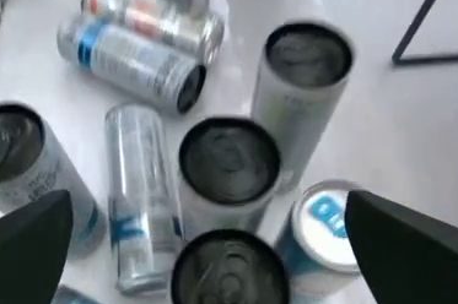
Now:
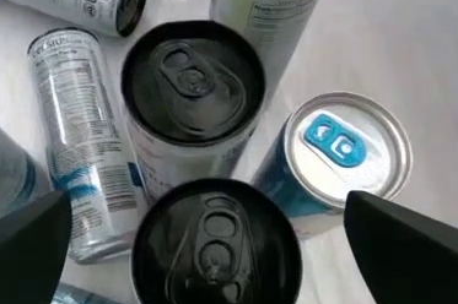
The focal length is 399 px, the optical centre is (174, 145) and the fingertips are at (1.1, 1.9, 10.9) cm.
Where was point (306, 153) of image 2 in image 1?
[310, 224]
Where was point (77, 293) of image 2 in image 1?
out of view
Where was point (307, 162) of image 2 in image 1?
[311, 231]
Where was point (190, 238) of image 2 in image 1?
[215, 271]
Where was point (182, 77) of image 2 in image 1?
[223, 156]
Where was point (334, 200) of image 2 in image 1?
[333, 264]
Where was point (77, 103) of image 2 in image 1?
[139, 163]
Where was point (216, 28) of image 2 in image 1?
[251, 125]
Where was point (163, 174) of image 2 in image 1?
[201, 225]
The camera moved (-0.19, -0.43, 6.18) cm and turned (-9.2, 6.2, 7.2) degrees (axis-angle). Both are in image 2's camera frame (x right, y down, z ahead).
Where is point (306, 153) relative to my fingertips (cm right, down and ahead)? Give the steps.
Same point in image 1: (310, 224)
Lens distortion: small
Corrected for the turn = (310, 224) rotated by (9.2, -6.2, -7.2) degrees = (266, 144)
Parallax in x = 266 - 306 = -40 px
Pixels from centre = 266 - 174 = 92 px
Depth = (focal length × move right - pixels from centre × move ahead) / parallax = (399 × (-0.19) - 92 × 6.18) / (-40) = (-75.81 - 568.56) / (-40) = -644.37 / (-40) = 16.1 cm
Right of the camera = (x - centre x) × depth / focal length = (306 - 174) × 16.1 / 399 = 5.3 cm
Down from the camera = (y - centre y) × depth / focal length = (153 - 145) × 16.1 / 399 = 0.3 cm
From the fingertips = (right, down, depth) - fingertips = (5.3, 0.3, 16.1) - (1.1, 1.9, 10.9) = (4.2, -1.6, 5.2) cm
Between the fingers? no
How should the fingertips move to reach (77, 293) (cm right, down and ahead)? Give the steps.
Same point in image 1: out of view, so can't triangulate
Estimated depth ≈ 23.4 cm
Right of the camera = (x - centre x) × depth / focal length = (77 - 174) × 23.4 / 399 = -5.7 cm
Down from the camera = (y - centre y) × depth / focal length = (293 - 145) × 23.4 / 399 = 8.7 cm
From the fingertips = (right, down, depth) - fingertips = (-5.7, 8.7, 23.4) - (1.1, 1.9, 10.9) = (-6.8, 6.8, 12.5) cm
Between the fingers? no
